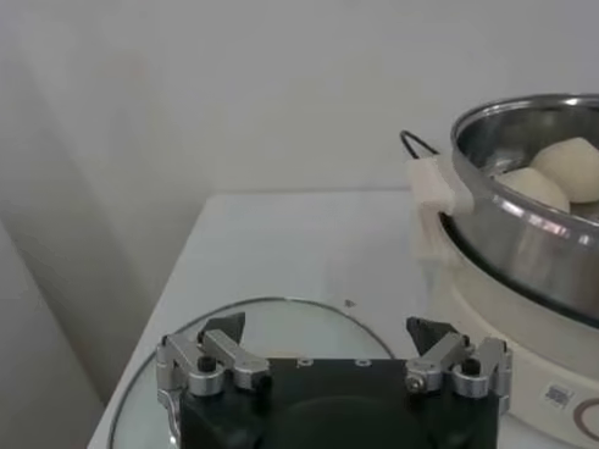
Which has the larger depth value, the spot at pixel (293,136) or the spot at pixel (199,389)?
the spot at pixel (293,136)

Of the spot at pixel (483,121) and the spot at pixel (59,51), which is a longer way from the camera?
the spot at pixel (59,51)

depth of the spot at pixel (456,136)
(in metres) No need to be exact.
around 0.36 m

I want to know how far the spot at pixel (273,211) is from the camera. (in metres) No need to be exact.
around 0.67 m

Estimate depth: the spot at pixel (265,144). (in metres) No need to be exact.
around 0.68 m

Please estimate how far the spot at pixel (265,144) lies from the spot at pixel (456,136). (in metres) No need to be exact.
around 0.38 m

